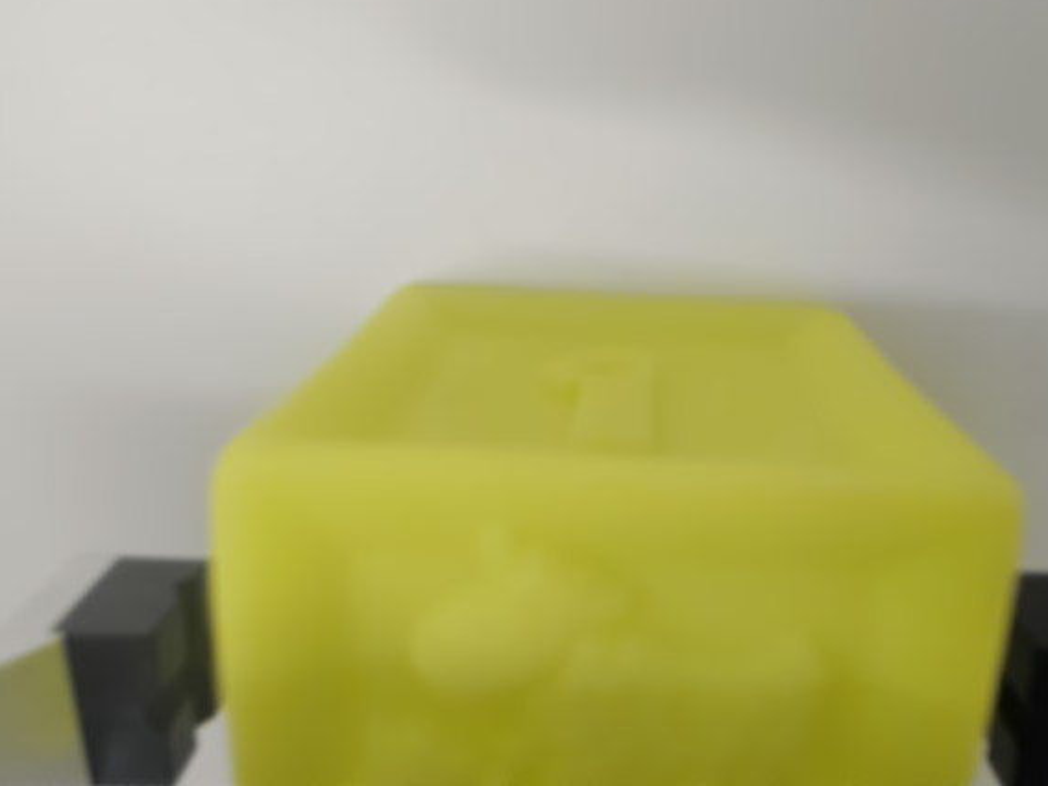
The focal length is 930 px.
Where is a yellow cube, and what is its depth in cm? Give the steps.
Pixel: (557, 537)
Edge pixels: (215, 536), (1017, 536)
Apparent size = 1017 - 215 = 802 px
Physical size ≈ 5.8 cm
Depth = focal length · physical size / apparent size = 930 · 5.8 / 802 = 6.7 cm
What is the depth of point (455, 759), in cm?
7.2
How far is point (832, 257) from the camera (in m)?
0.11
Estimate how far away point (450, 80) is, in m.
0.10
